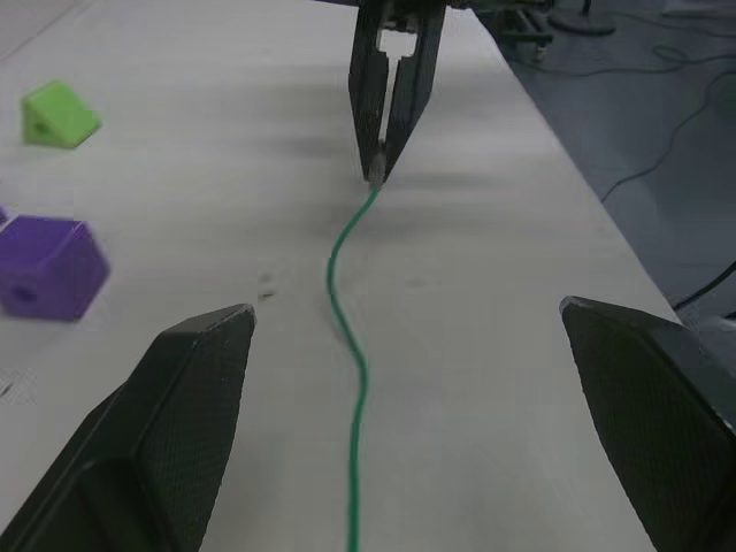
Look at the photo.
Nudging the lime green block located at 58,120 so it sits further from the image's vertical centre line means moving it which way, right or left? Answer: left
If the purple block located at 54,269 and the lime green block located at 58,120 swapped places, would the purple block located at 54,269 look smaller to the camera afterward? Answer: yes
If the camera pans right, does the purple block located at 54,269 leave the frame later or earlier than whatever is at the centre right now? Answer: earlier
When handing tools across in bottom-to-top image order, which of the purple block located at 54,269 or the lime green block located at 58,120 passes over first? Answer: the purple block
